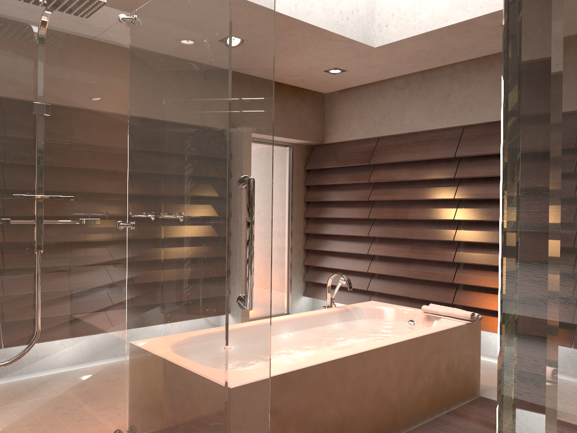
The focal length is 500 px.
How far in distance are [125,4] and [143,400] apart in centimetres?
116

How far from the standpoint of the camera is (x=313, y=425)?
225 cm

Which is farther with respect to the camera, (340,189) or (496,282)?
(340,189)

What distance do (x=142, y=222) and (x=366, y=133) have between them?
4.19 meters

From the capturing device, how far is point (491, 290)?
4330mm

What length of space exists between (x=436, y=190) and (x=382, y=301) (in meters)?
1.28

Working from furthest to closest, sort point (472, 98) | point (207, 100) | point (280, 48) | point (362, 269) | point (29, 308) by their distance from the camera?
point (362, 269), point (472, 98), point (280, 48), point (207, 100), point (29, 308)

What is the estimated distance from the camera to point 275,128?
533 centimetres

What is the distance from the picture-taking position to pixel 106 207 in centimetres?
144

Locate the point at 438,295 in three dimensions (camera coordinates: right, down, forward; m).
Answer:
(1.39, 0.73, 4.65)

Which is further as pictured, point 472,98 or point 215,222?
point 472,98

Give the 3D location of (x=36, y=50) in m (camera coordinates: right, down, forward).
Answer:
(-0.69, -0.46, 1.38)

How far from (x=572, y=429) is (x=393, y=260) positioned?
198 inches

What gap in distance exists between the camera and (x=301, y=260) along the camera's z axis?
19.5 ft

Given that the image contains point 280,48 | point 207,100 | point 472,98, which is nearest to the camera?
point 207,100

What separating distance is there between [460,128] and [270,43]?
3.48 m

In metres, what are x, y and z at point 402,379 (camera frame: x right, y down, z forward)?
(0.61, 0.88, 2.70)

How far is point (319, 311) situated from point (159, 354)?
6.86 ft

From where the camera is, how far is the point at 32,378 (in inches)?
54.5

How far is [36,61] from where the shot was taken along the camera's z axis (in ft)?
4.53

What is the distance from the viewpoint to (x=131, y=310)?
1460 mm

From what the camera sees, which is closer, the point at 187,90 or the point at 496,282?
the point at 187,90

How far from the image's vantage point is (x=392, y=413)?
2649 millimetres
